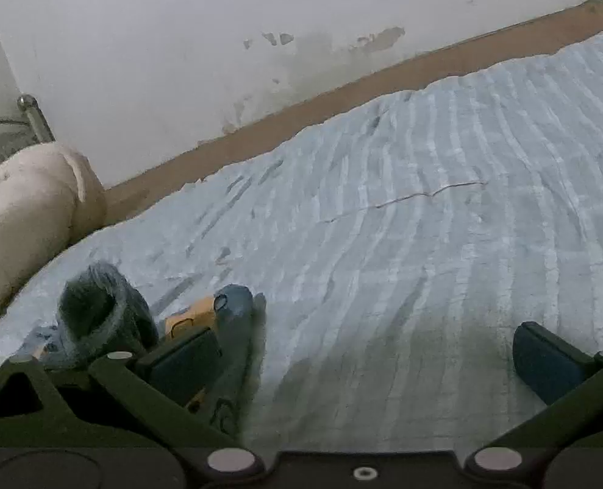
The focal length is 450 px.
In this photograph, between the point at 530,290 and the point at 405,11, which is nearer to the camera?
the point at 530,290

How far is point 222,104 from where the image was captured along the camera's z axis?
1467 millimetres

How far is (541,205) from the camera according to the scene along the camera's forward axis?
0.197m

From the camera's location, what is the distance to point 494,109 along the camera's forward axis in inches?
12.63

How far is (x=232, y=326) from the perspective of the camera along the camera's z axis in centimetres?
21.2

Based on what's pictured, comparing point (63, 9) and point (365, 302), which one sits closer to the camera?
point (365, 302)

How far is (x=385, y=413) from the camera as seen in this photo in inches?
5.49

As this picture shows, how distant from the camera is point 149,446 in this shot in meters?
0.060

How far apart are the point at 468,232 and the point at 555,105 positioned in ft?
0.503

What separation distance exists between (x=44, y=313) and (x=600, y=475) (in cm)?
58.0

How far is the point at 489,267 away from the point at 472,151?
13.2 centimetres

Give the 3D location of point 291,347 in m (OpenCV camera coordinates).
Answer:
(-0.005, 0.046, 0.200)

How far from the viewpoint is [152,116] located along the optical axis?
157.4 centimetres

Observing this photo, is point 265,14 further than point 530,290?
Yes

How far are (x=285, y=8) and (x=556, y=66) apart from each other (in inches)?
42.52

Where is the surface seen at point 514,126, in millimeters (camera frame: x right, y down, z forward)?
(147, -82, 286)

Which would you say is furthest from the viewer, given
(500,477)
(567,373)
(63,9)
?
(63,9)

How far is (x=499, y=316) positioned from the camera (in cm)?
14.9

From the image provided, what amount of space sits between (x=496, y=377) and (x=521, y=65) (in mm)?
371

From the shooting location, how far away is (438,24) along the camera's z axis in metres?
1.120

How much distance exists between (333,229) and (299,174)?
0.440 feet

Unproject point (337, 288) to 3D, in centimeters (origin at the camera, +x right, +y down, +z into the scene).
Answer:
(1.7, 2.2, 22.3)

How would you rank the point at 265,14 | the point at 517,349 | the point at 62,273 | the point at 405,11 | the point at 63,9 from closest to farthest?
the point at 517,349
the point at 62,273
the point at 405,11
the point at 265,14
the point at 63,9
